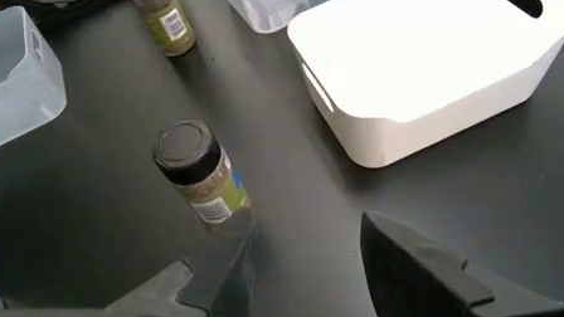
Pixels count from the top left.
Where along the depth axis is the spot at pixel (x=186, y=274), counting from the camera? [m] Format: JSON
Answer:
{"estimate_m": 0.07}
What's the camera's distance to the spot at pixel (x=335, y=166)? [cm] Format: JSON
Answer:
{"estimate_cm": 37}
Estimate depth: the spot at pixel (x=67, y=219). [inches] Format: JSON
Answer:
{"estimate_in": 16}
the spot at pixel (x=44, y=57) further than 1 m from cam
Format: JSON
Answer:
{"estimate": false}
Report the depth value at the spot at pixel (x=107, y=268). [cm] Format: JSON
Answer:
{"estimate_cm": 36}
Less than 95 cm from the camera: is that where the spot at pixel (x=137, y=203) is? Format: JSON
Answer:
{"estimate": true}
